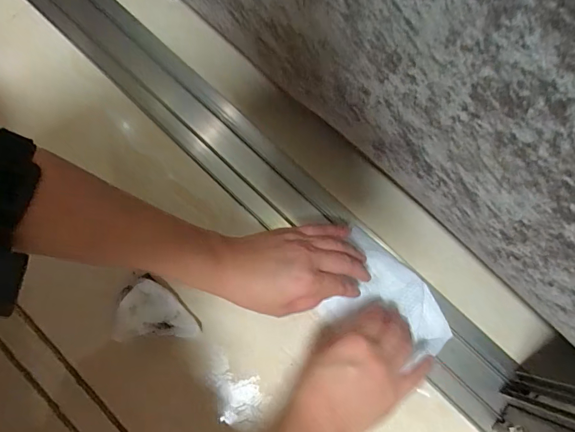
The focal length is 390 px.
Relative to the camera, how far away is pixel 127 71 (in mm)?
455

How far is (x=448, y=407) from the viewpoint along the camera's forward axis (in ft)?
1.26

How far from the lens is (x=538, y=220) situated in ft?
0.78

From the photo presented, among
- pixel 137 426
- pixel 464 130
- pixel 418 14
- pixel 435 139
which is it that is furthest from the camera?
pixel 137 426

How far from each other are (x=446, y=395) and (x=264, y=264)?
9.42 inches

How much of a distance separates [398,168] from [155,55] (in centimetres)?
32.6

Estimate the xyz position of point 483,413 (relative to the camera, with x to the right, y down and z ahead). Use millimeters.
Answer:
(194, 195, 384)

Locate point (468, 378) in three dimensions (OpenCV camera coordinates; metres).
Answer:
(0.179, 0.161, 0.384)

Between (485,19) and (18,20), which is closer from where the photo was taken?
(485,19)

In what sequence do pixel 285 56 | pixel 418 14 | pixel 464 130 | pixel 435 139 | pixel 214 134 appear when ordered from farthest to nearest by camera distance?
pixel 214 134 > pixel 285 56 > pixel 435 139 > pixel 464 130 > pixel 418 14

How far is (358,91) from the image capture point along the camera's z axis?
0.28 metres

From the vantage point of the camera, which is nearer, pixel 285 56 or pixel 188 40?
pixel 285 56

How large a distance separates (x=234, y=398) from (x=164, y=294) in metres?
0.12

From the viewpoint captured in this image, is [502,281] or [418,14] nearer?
[418,14]

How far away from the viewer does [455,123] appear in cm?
22.8

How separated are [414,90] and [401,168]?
9.9 centimetres

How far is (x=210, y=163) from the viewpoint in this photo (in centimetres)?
43.6

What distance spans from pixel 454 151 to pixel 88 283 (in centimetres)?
37.0

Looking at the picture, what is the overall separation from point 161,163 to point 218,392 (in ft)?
0.82

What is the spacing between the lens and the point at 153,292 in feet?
1.26

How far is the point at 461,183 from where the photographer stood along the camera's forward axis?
268mm

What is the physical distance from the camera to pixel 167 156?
43.7cm

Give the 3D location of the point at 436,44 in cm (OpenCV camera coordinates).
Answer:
(7.4, -8.6, 19.3)
